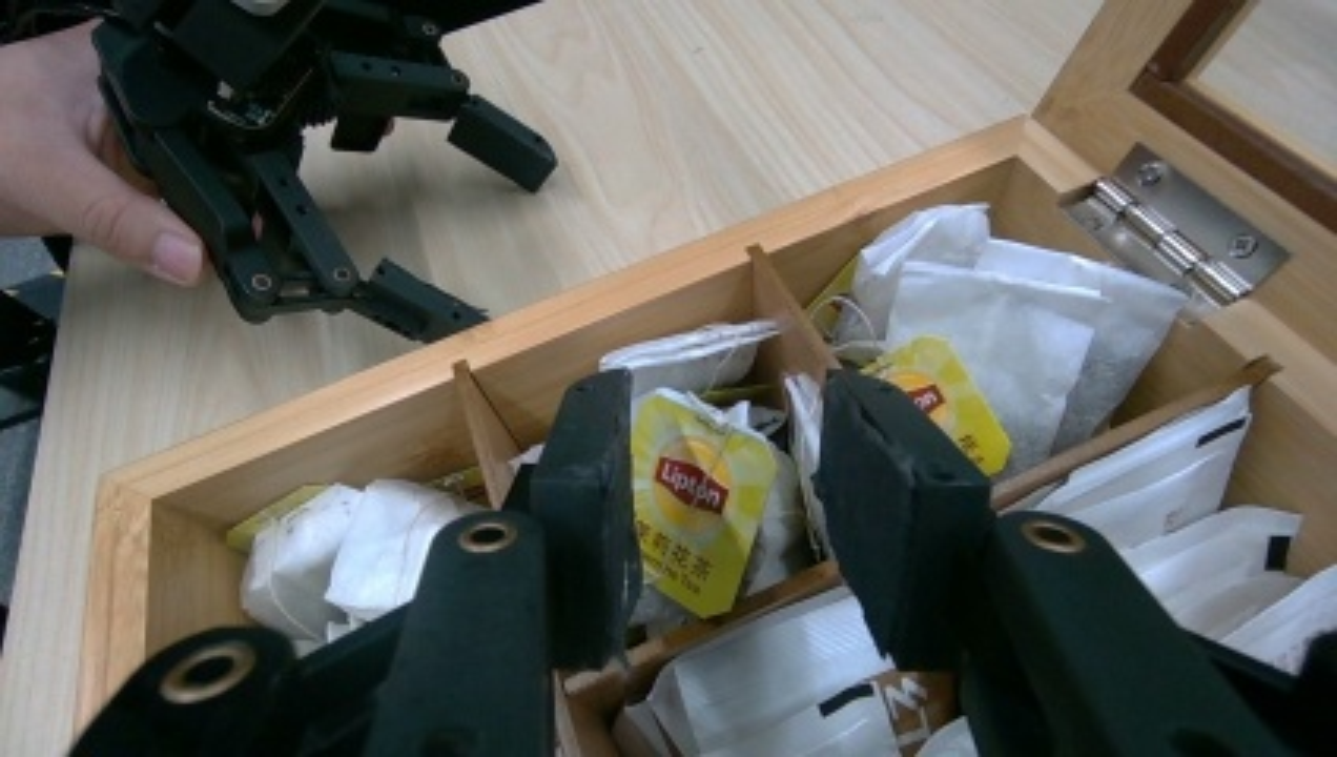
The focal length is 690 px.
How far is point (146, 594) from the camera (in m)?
0.127
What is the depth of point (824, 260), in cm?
16.3
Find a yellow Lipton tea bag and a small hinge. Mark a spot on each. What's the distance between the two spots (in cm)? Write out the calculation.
Yellow Lipton tea bag: pixel (704, 462), depth ≈ 11.2 cm
Small hinge: pixel (1158, 222), depth ≈ 14.5 cm
Gap across the image ≈ 10.9 cm
Depth gap = 14.5 - 11.2 = 3.3 cm
Straight-line distance = sqrt(gap across the image^2 + depth gap^2) = sqrt(10.9^2 + 3.3^2) = 11.4 cm
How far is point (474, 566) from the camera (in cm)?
6.3
